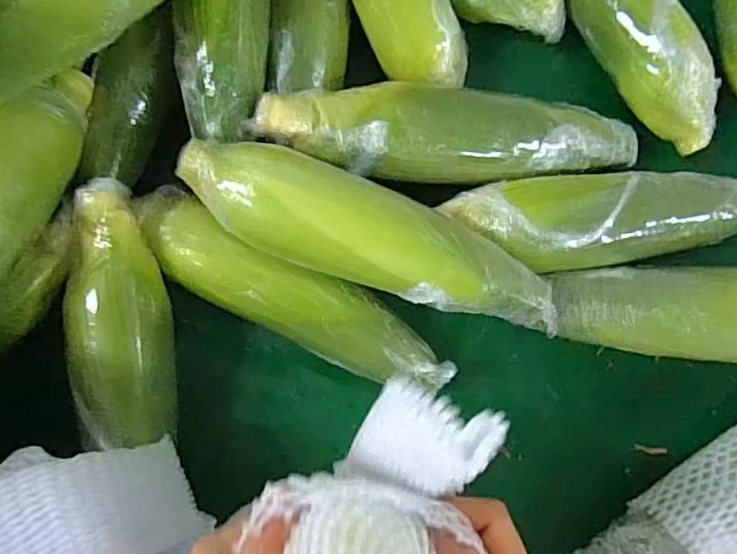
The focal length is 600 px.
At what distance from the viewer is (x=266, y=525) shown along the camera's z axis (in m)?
0.274

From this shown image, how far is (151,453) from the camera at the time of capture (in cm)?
35.9

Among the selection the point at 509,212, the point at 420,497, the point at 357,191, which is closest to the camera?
the point at 420,497

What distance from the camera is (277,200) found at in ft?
1.117

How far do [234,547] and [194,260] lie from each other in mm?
183

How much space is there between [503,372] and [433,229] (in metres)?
0.151

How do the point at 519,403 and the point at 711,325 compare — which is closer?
the point at 711,325

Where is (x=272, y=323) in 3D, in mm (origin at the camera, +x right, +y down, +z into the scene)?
(-63, 30, 390)

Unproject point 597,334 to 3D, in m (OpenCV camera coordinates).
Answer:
(0.156, 0.039, 0.404)

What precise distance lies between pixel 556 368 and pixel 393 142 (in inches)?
8.33

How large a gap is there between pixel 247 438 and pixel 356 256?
166 mm

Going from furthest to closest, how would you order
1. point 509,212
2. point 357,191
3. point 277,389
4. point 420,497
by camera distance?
1. point 277,389
2. point 509,212
3. point 357,191
4. point 420,497

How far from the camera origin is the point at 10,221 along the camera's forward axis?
0.346m

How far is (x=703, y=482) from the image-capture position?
39.4 cm

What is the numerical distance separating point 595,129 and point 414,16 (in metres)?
0.150

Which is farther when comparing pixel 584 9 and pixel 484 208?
pixel 584 9

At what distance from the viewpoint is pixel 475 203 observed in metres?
0.397

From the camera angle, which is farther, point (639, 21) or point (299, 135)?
point (639, 21)

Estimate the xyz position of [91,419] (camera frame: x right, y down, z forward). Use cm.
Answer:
(-17.0, 8.7, 36.7)

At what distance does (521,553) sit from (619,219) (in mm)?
223

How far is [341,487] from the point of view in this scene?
274 millimetres

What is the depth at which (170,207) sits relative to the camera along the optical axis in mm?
404

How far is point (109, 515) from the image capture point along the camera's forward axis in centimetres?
31.6
